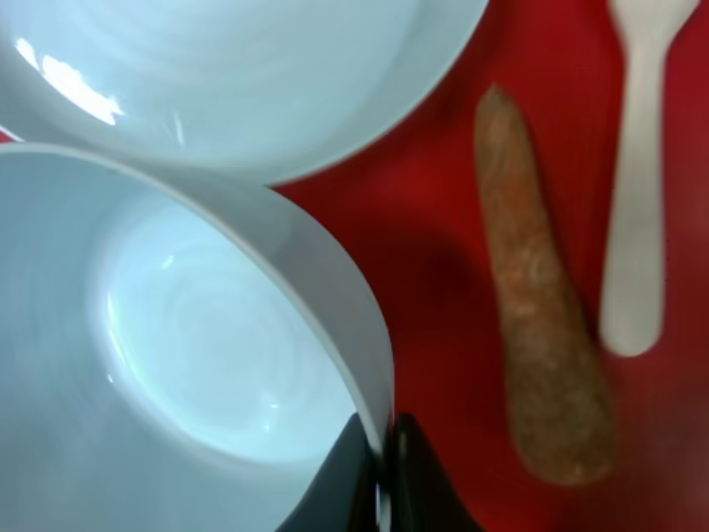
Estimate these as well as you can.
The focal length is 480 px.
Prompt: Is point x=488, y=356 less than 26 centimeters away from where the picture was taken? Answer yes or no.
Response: Yes.

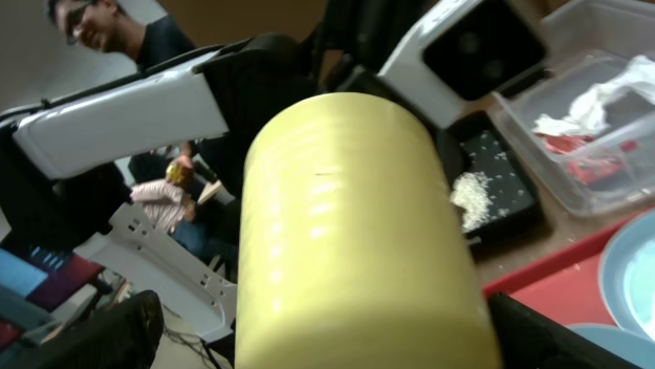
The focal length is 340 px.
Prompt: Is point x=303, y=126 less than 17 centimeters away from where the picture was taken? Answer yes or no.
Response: Yes.

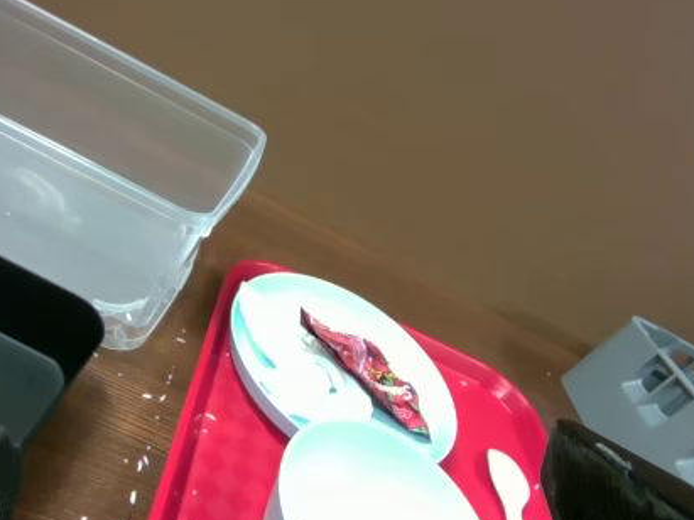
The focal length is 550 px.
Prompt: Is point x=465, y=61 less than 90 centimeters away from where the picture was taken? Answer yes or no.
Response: Yes.

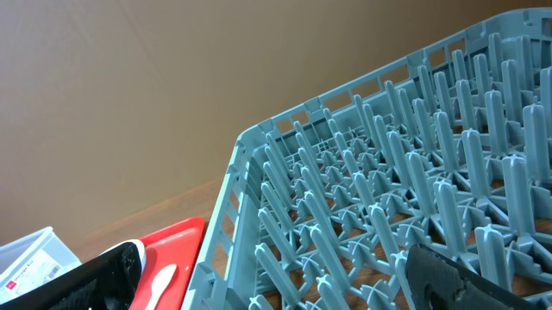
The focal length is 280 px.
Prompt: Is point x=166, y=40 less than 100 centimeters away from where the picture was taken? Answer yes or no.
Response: Yes.

